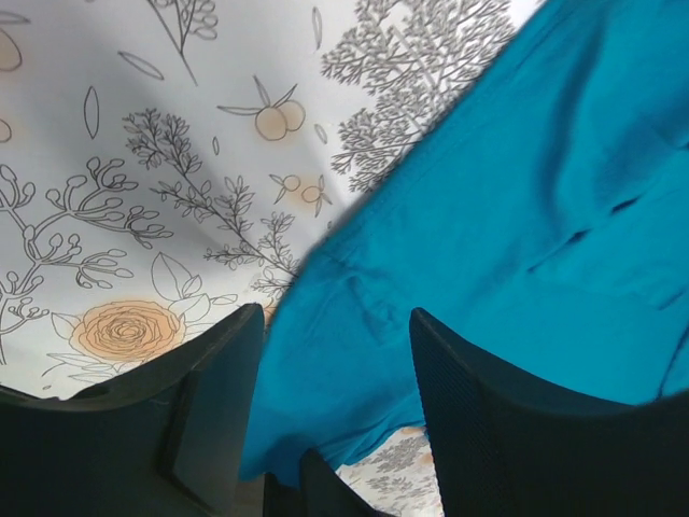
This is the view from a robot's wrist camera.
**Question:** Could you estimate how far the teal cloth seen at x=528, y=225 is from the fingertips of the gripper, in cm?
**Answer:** 10.4 cm

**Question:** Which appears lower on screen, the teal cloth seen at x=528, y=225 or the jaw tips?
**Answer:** the jaw tips

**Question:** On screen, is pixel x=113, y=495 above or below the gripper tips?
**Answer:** below

